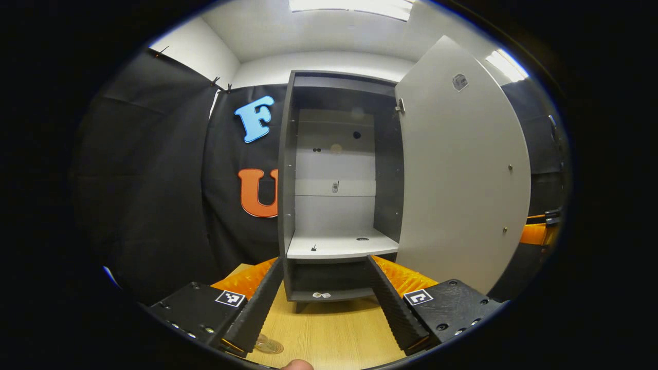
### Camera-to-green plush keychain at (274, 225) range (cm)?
No green plush keychain in view.

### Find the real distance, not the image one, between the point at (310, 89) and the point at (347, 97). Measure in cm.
14.5

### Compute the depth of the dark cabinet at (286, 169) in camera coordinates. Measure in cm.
41.9

